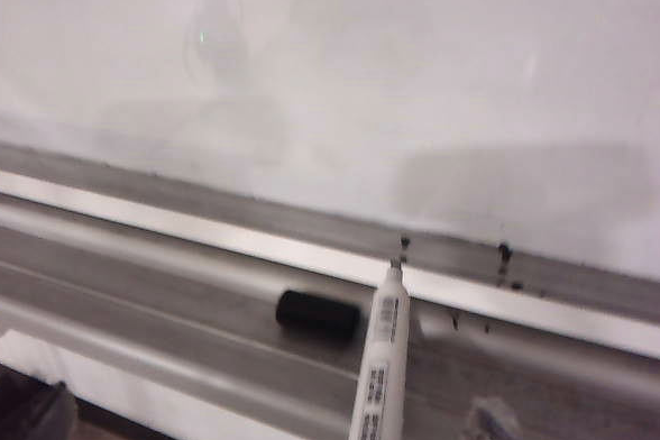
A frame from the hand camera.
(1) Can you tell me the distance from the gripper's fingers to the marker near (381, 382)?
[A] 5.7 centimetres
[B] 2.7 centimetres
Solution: [A] 5.7 centimetres
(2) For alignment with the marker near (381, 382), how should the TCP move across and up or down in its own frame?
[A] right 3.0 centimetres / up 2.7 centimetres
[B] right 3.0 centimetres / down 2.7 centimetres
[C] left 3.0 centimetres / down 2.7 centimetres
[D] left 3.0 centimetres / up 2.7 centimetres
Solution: [B] right 3.0 centimetres / down 2.7 centimetres
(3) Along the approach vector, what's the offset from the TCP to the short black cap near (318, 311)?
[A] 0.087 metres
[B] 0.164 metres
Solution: [A] 0.087 metres
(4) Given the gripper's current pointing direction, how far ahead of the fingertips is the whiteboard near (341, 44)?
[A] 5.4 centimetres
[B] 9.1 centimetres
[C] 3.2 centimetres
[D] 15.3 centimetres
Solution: [B] 9.1 centimetres
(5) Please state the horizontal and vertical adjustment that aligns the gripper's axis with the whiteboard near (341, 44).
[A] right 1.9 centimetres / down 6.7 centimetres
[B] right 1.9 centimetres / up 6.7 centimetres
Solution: [B] right 1.9 centimetres / up 6.7 centimetres
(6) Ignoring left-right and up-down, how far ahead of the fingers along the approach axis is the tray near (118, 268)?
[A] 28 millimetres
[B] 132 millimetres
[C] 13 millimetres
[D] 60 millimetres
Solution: [B] 132 millimetres
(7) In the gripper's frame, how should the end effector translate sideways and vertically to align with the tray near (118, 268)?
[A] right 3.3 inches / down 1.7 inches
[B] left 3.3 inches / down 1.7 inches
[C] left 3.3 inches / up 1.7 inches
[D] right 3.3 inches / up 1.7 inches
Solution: [B] left 3.3 inches / down 1.7 inches
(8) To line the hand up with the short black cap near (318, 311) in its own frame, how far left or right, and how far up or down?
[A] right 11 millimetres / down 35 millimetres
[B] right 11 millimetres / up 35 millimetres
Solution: [A] right 11 millimetres / down 35 millimetres
